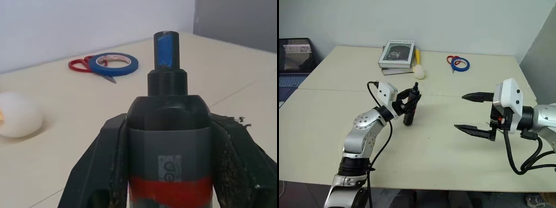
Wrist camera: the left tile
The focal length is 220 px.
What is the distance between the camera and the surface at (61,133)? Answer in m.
0.290 m
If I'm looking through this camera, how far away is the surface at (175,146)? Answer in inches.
3.0 in
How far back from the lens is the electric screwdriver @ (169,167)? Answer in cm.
7.5 cm
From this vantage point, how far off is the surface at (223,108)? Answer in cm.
33.0 cm
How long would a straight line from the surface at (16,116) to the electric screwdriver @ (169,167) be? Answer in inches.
10.0 in
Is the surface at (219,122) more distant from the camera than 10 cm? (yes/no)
no
